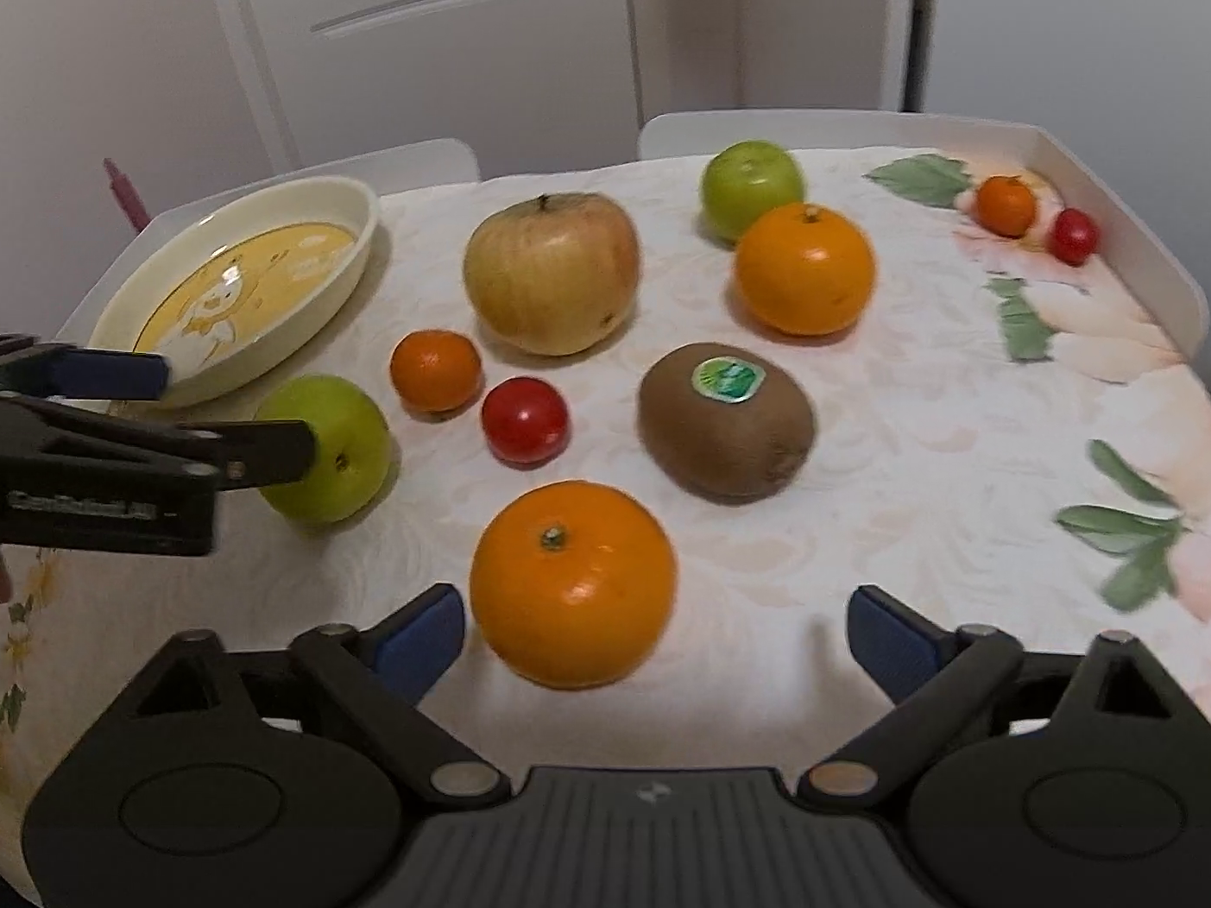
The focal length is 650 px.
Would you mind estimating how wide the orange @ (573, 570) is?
approximately 5.4cm
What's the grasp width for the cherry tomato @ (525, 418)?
approximately 3.1cm
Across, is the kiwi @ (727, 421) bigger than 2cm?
yep
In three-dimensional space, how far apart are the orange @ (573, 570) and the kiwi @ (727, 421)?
approximately 6.9cm
